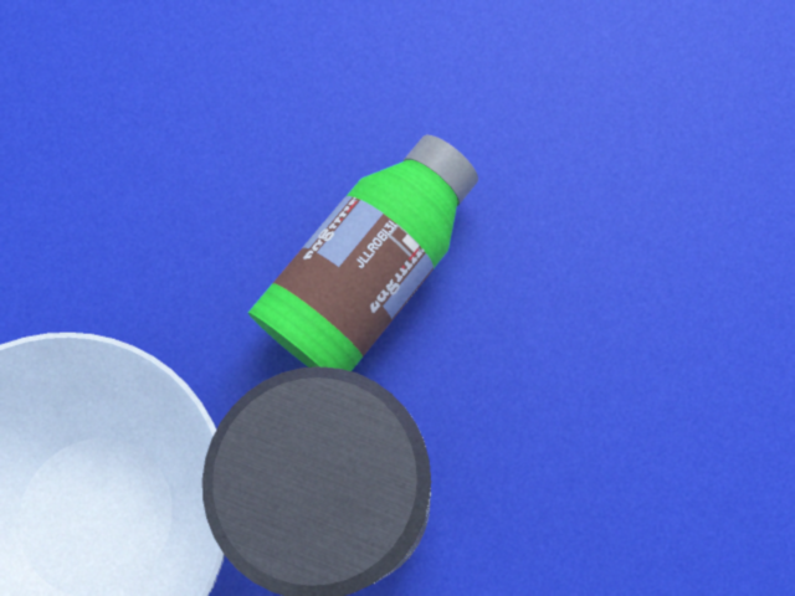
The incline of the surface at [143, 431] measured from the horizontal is 42°.
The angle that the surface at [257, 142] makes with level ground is 0°.
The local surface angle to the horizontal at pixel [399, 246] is 29°.
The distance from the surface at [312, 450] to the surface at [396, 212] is 126 mm.
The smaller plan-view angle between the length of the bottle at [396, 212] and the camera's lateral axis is 52°.
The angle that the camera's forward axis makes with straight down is 15°.
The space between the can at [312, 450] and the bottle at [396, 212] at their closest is 11 mm.
